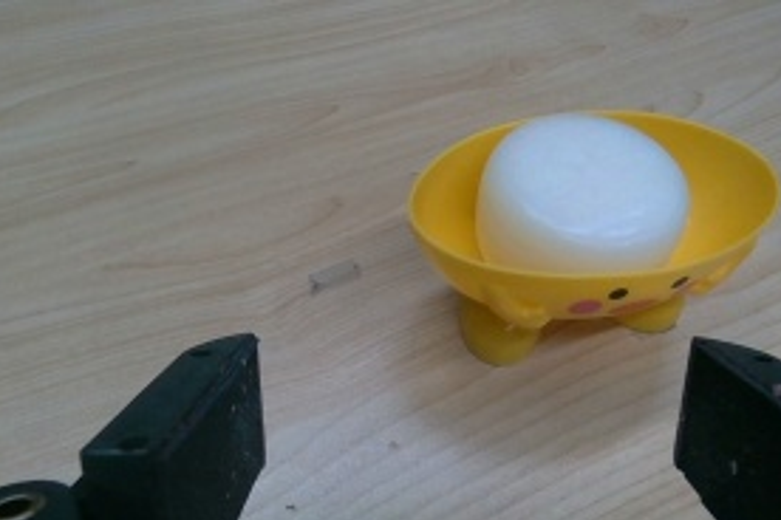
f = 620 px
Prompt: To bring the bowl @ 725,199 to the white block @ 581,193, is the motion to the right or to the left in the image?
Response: Left

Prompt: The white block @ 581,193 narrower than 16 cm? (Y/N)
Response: Y

